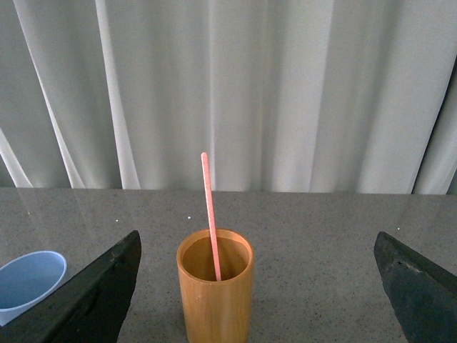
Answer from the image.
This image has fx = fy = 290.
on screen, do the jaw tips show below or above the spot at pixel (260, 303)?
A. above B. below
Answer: A
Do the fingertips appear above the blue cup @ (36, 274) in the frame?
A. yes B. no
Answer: A
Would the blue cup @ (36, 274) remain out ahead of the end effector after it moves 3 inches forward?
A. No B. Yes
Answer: B
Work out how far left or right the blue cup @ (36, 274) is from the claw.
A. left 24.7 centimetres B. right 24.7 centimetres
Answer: A
